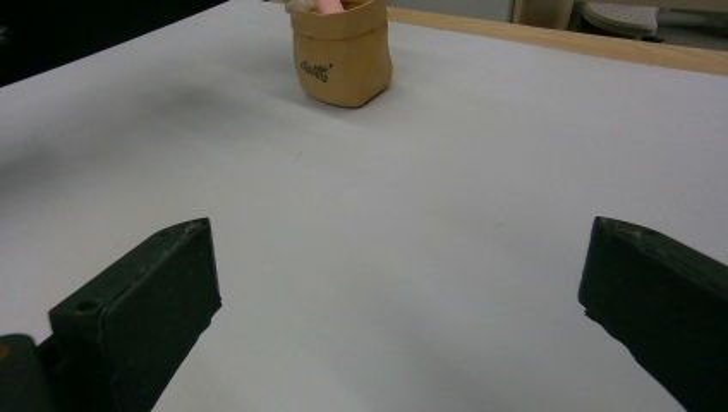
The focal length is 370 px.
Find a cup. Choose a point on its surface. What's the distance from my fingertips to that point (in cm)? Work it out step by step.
Where the fingertips would meet: pixel (392, 227), depth ≈ 11.2 cm
Cup: pixel (340, 52), depth ≈ 27.9 cm
Forward = object depth − fingertip depth = 27.9 − 11.2 = 16.7 cm
Right of the fingertips ≈ -2.6 cm
Down from the fingertips ≈ -12.2 cm
Distance = √(forward² + right² + down²) = √(16.7² + (-2.6)² + (-12.2)²) = 20.8 cm
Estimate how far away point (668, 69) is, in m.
0.294
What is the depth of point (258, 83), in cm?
37.3
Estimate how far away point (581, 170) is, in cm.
22.3
